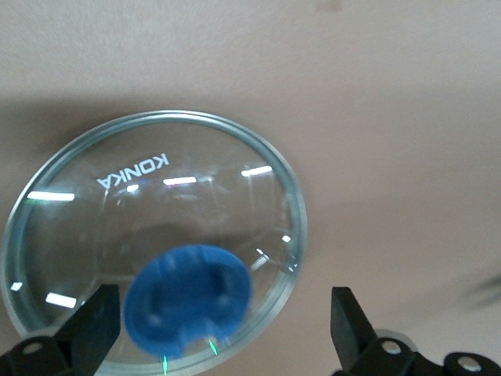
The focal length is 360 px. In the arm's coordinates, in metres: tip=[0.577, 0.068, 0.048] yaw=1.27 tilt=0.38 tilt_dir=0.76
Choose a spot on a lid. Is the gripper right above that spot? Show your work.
Lid: at (173, 206)
Spot straight below the gripper: (220, 278)
Offset right in the picture ≈ -0.014 m
Offset up in the picture ≈ 0.021 m
Picture right, in the arm's axes = (cos(yaw), sin(yaw)) = (cos(1.27), sin(1.27)) = (0.296, 0.955)
Picture up, in the arm's axes = (-sin(yaw), cos(yaw)) = (-0.955, 0.296)
Move = offset right * picture right + offset up * picture up = -0.014 * (0.296, 0.955) + 0.021 * (-0.955, 0.296) = (-0.024, -0.007) m
New position = tip + move = (0.577, 0.068) + (-0.024, -0.007) = (0.553, 0.061) m
Distance to move = sqrt((-0.024)^2 + (-0.007)^2) = 0.025 m
Lined up (within 0.02 m)? 0.025 >= 0.02, so no
